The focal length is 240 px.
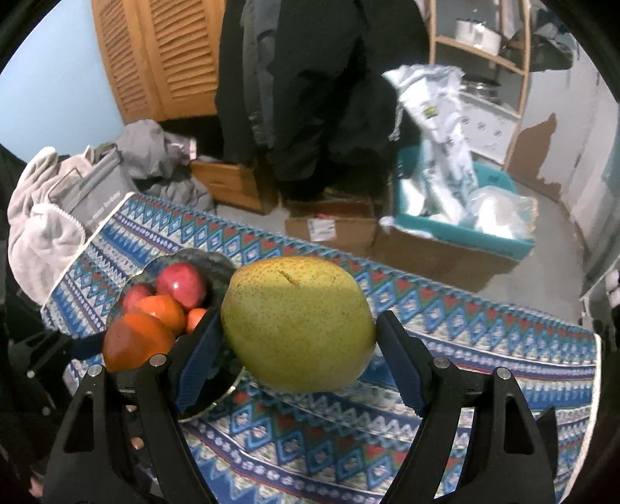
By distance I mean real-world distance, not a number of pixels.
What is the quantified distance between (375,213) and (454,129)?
34.3 centimetres

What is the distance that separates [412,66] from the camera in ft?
0.995

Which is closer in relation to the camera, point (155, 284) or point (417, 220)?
point (155, 284)

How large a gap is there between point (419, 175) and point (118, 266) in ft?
2.152

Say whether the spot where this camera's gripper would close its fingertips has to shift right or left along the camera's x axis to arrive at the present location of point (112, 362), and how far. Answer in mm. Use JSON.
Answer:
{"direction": "left", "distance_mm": 136}

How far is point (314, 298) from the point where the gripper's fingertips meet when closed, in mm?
39

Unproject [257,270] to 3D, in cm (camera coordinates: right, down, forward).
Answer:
(-1.9, 0.9, 10.5)

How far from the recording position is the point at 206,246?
378 millimetres

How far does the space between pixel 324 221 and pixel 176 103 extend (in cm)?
67.4

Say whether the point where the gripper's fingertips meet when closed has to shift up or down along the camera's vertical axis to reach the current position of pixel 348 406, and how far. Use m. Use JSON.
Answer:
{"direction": "down", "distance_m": 0.130}

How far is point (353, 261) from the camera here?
31.0cm

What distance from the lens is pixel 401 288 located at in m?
0.287

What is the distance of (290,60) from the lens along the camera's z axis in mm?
349

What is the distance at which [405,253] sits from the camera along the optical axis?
1.588 ft

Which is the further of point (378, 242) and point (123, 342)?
point (378, 242)

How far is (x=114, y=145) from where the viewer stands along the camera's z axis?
534mm

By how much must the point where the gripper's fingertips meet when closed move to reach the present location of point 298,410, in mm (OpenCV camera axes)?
(-2, 127, 77)

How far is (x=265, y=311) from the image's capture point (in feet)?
0.309

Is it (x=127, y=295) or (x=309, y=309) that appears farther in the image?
(x=127, y=295)

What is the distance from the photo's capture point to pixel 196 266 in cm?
34.1

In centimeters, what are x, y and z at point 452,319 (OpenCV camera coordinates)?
(19.9, 9.0, 25.7)

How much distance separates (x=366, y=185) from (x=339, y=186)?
3.77 inches

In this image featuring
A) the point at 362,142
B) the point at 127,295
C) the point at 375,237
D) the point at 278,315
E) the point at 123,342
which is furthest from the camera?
the point at 375,237

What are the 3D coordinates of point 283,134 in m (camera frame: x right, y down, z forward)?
(-0.035, -0.250, 0.471)

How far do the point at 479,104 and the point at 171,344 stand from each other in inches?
30.01

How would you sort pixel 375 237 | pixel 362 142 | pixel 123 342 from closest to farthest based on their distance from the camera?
pixel 123 342
pixel 362 142
pixel 375 237

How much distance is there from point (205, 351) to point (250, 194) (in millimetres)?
819
